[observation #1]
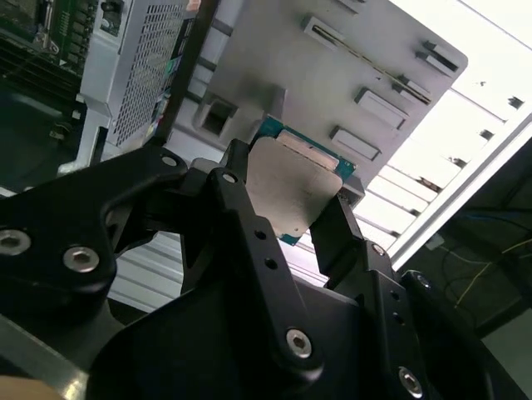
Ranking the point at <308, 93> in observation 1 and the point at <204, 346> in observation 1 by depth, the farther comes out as the point at <308, 93> in observation 1.
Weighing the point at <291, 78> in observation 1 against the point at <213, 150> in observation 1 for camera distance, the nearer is the point at <291, 78> in observation 1.
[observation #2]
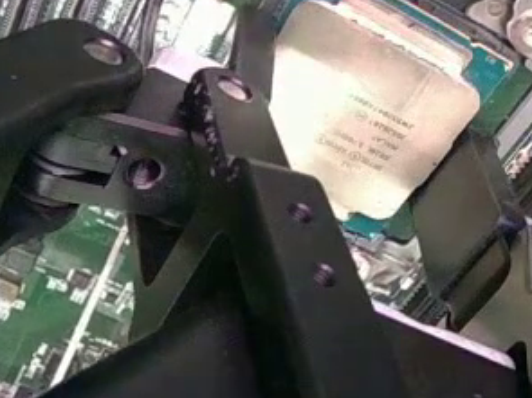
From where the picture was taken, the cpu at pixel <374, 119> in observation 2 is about 15 centimeters away.
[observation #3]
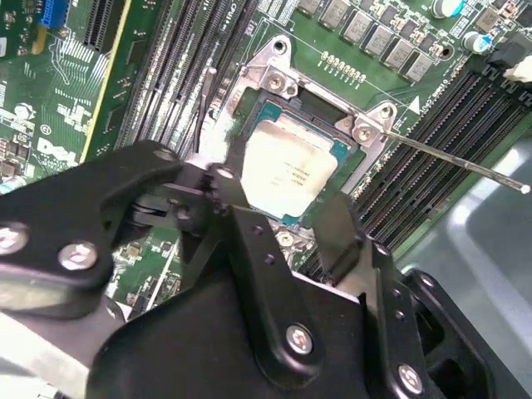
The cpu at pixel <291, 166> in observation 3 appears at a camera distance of 16 centimeters.
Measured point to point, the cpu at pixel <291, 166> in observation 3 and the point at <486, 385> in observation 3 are 11 centimeters apart.
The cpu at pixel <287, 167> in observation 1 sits 14 centimeters from the camera.
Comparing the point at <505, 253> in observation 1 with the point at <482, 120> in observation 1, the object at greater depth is the point at <505, 253> in observation 1.
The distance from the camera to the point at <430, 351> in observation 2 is 9 centimeters.
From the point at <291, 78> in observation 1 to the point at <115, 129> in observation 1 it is 19 centimeters.
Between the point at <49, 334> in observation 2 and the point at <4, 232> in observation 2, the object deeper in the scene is the point at <49, 334> in observation 2.
